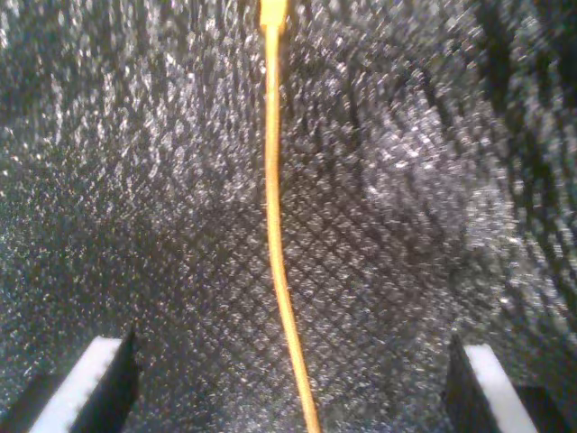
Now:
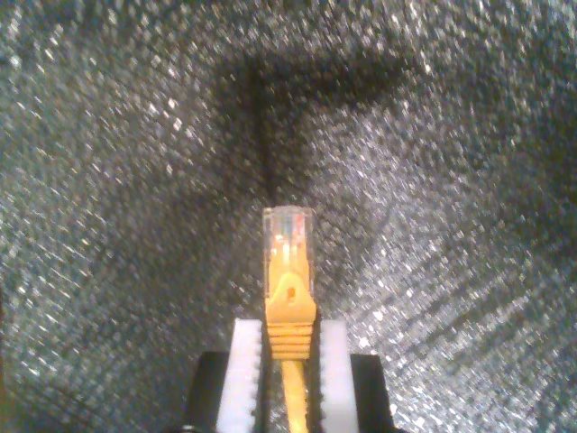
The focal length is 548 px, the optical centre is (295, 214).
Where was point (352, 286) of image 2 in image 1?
out of view
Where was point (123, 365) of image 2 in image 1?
out of view
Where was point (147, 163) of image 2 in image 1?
out of view
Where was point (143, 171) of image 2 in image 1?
out of view
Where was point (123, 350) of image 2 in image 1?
out of view
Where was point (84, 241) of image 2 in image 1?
out of view
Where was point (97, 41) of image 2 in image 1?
out of view
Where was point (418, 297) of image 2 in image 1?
out of view
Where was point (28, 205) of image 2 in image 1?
out of view
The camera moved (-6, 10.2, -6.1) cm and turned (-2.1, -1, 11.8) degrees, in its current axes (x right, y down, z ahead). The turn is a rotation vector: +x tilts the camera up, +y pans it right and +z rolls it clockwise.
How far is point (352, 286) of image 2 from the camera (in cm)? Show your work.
In image 1: out of view, so can't triangulate
Depth ≈ 34.6 cm
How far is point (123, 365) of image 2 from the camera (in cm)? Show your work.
In image 1: out of view, so can't triangulate
Depth ≈ 35.4 cm
